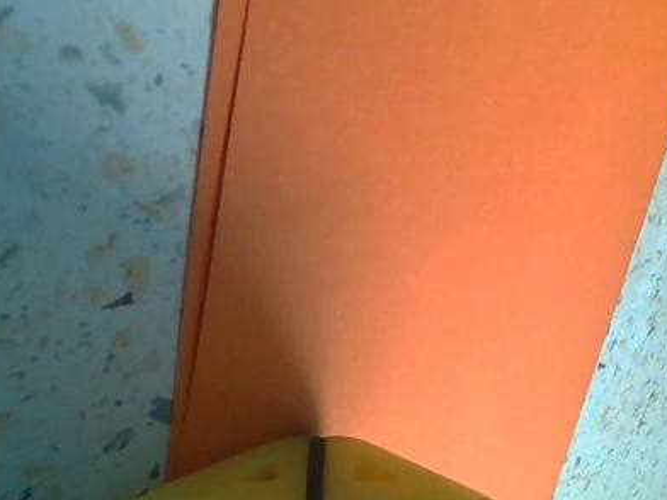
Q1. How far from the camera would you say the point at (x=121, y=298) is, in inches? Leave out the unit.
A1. 2.6

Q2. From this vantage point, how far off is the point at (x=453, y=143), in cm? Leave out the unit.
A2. 8.8

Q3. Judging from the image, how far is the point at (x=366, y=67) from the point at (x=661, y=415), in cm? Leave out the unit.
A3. 16.4

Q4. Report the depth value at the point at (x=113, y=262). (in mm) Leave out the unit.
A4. 63

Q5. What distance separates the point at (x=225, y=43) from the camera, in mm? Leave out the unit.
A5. 62

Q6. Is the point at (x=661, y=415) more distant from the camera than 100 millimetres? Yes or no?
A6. yes

